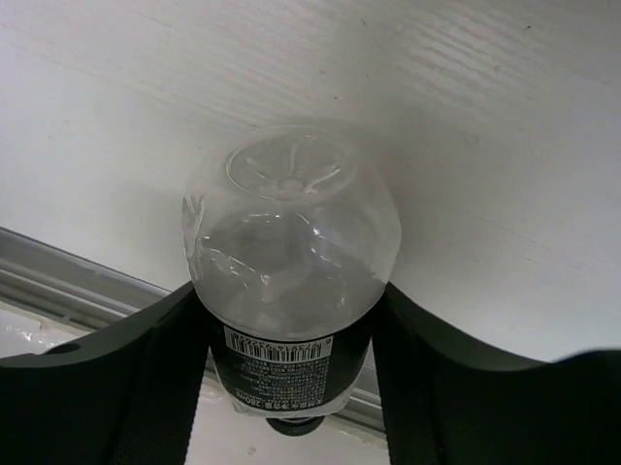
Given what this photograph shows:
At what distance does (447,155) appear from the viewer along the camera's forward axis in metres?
0.133

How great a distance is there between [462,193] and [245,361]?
96 millimetres

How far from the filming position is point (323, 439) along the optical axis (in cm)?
21.7

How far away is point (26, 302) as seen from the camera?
0.206 m

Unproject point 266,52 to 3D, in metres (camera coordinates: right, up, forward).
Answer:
(-0.015, 0.062, 0.126)

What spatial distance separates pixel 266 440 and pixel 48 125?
19.8 centimetres

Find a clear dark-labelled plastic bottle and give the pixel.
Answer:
(291, 223)

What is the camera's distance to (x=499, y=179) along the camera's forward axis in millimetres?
135

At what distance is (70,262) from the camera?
0.187m

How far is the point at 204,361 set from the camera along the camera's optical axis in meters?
0.125

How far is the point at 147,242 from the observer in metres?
0.173

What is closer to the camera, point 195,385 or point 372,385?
point 195,385

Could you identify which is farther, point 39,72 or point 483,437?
point 39,72

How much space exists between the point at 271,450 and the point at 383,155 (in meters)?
0.191

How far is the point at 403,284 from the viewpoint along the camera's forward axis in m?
0.163

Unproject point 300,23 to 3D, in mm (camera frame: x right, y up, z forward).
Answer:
(-3, 68, 120)

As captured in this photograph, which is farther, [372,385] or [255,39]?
[372,385]

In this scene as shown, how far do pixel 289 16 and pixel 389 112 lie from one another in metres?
0.044
